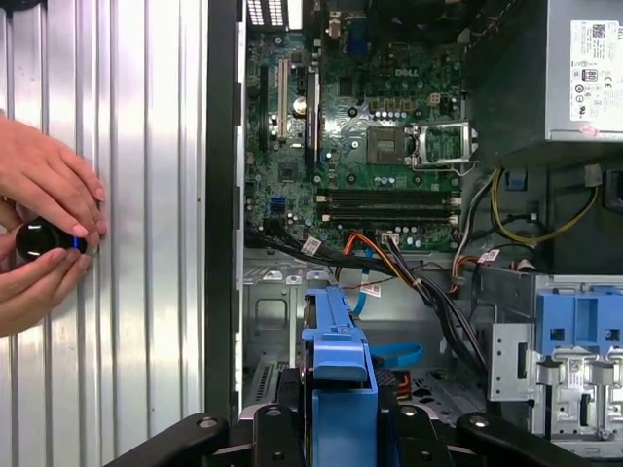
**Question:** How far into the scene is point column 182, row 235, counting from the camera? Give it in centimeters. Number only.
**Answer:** 45.2

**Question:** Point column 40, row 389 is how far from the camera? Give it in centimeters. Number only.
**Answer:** 45.0

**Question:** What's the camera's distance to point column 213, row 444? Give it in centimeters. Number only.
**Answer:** 10.2

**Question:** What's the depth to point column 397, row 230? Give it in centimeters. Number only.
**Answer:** 42.6

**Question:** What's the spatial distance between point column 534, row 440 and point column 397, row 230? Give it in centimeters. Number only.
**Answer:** 33.3

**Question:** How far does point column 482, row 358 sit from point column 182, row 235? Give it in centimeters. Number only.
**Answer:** 33.9

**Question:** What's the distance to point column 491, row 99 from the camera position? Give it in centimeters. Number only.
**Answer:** 38.6

